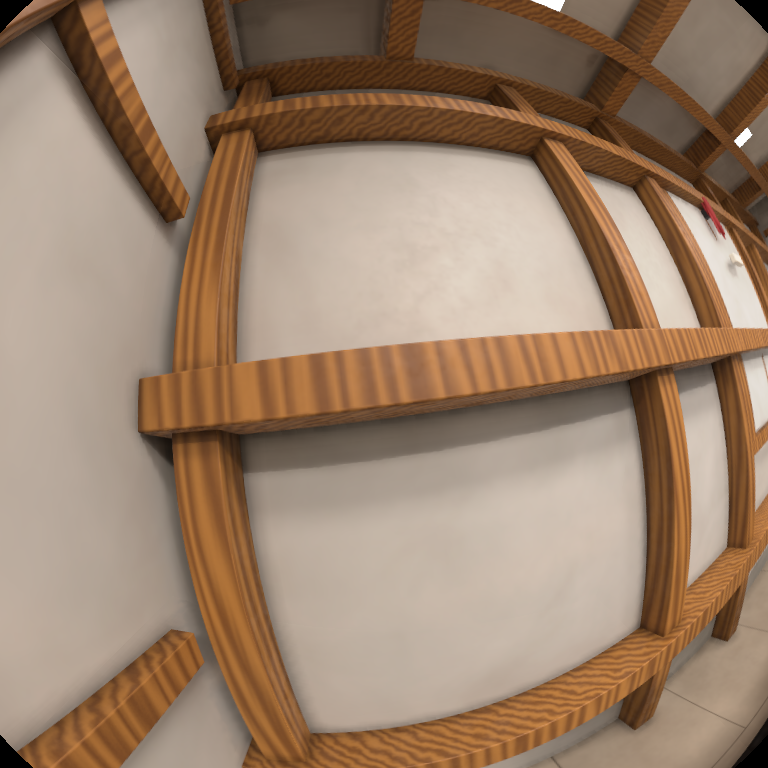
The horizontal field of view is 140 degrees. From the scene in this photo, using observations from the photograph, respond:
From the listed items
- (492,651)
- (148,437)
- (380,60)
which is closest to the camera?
(148,437)

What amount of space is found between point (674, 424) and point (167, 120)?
1.47 metres

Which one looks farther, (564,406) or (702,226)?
(702,226)

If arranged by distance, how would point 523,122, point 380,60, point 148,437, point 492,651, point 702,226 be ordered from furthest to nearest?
point 702,226, point 380,60, point 523,122, point 492,651, point 148,437

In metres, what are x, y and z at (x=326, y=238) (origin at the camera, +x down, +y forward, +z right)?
(-0.361, 0.711, -0.142)

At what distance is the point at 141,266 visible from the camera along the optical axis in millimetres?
449

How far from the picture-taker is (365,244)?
71.6 centimetres

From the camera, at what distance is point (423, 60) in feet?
2.73

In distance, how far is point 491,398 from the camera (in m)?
0.57

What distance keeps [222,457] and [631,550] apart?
1.03 meters

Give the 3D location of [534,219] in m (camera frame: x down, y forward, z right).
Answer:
(-0.508, 0.800, 0.465)

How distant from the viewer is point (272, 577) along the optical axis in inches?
20.68

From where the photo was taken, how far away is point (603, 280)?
2.426ft

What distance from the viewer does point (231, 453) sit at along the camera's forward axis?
0.53 metres

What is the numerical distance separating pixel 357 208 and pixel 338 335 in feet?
1.23

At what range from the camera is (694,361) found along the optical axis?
0.60 metres

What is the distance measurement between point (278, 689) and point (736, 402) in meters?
1.69

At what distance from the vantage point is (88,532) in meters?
0.25

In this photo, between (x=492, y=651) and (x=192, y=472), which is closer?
(x=192, y=472)

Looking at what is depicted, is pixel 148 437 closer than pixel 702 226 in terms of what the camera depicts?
Yes

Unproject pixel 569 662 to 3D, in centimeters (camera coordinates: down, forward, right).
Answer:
(75.9, 50.3, 50.6)

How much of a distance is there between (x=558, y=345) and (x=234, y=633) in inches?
31.88

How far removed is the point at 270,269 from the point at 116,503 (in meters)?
0.59
